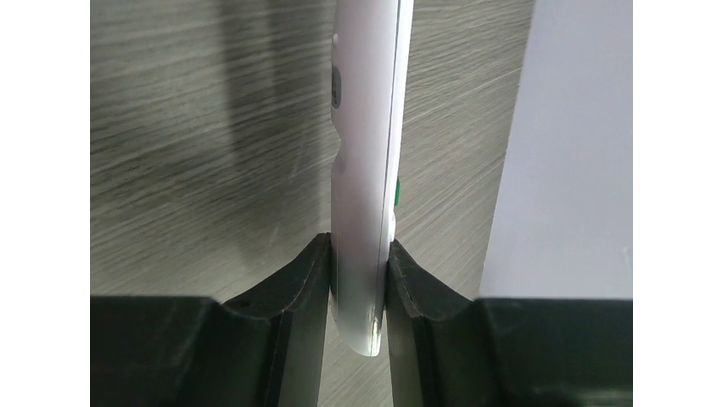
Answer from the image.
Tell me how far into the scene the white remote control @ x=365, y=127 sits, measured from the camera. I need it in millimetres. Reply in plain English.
The distance between the lens and the white remote control @ x=365, y=127 is 96 millimeters.

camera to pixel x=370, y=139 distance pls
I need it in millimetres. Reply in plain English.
The estimated depth of pixel x=370, y=139 from the camera is 97 millimeters.

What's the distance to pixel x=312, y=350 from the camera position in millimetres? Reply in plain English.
The scene depth at pixel x=312, y=350 is 91 millimeters.

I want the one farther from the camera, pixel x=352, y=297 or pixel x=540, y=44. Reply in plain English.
Measured from the camera, the farther of pixel x=352, y=297 and pixel x=540, y=44 is pixel x=540, y=44.

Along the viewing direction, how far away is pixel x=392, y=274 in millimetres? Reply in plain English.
Relative to the camera, pixel x=392, y=274 sits at a depth of 101 millimeters.

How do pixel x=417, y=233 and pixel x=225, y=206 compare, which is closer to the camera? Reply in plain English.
Between pixel x=417, y=233 and pixel x=225, y=206, the one more in the foreground is pixel x=225, y=206.

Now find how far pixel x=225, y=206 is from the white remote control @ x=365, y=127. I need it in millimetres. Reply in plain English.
The white remote control @ x=365, y=127 and pixel x=225, y=206 sit about 74 millimeters from each other.

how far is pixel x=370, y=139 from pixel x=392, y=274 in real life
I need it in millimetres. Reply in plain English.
The 3D distance between pixel x=392, y=274 and pixel x=370, y=139 comes to 41 millimeters.

